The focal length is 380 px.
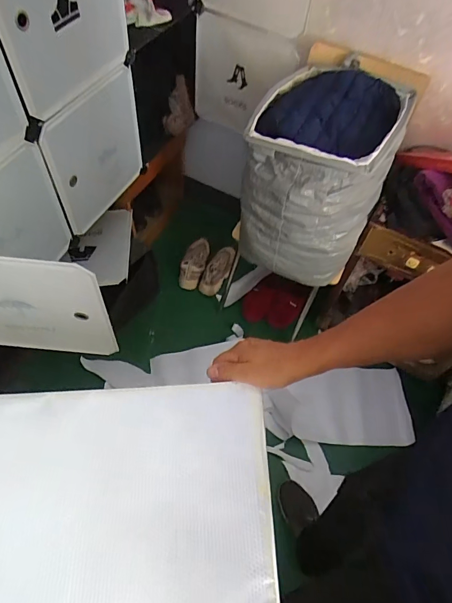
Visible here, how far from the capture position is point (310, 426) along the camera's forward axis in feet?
4.318

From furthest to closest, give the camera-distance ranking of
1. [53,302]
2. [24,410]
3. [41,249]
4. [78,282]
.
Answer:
[41,249] > [53,302] > [78,282] > [24,410]

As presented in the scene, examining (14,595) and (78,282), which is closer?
(14,595)

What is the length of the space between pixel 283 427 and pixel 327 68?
1155 millimetres

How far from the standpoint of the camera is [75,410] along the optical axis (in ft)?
1.507

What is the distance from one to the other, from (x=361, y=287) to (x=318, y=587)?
0.976 m

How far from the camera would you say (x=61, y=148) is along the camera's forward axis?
1133 millimetres

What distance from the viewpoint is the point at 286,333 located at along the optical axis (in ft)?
5.314

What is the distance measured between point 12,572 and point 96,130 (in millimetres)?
1054

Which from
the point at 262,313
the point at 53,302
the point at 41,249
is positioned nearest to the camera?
the point at 53,302

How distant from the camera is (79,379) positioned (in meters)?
1.423

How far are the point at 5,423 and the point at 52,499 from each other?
108 mm

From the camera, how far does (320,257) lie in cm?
110.2

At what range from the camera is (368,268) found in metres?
1.427

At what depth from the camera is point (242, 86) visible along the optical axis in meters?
1.356

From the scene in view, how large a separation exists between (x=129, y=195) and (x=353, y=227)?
1.130 meters

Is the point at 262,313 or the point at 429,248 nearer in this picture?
the point at 429,248

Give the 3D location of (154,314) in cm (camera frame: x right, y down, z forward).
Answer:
(-29.8, 5.2, 157.8)

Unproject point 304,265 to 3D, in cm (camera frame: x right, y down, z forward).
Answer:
(23.2, -10.6, 112.2)

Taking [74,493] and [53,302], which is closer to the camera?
[74,493]

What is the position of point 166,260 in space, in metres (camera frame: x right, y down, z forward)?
(-0.315, -0.216, 2.016)

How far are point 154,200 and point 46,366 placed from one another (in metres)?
0.902

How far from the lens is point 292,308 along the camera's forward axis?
5.360 ft
